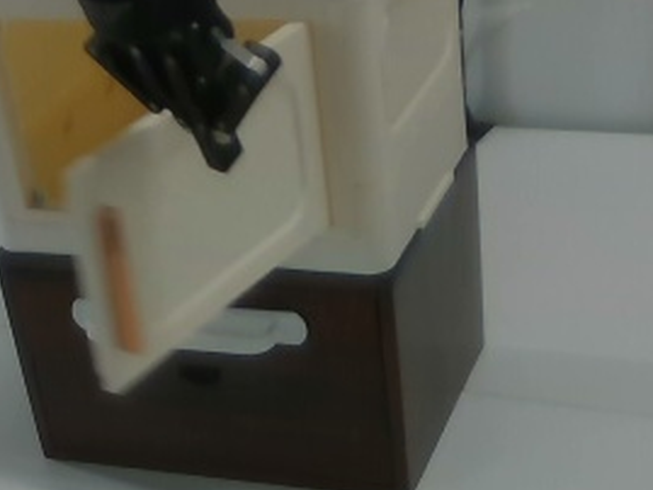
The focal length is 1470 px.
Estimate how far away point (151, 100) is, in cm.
85.9
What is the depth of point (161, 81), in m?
0.827
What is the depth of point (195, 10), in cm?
76.6
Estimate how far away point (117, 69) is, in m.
0.851
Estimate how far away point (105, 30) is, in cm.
77.1
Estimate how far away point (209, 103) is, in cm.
83.5
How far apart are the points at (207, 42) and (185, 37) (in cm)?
1.3
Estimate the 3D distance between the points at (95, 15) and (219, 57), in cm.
6.9
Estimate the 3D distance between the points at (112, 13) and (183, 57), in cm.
5.5
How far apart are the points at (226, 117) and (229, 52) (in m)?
0.047
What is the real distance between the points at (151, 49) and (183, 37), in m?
0.033
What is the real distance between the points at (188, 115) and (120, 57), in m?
0.051
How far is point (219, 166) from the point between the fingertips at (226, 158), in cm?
1.3
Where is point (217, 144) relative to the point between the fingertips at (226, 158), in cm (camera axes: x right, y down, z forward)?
-0.5, -0.4, -2.4
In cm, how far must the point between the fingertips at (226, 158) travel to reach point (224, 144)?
2.7
